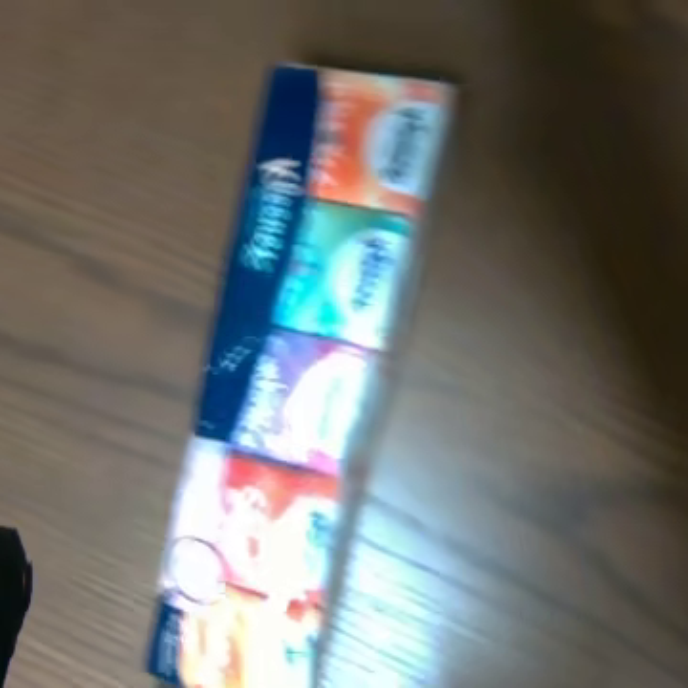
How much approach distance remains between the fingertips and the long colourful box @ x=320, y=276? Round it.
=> ~16 centimetres.
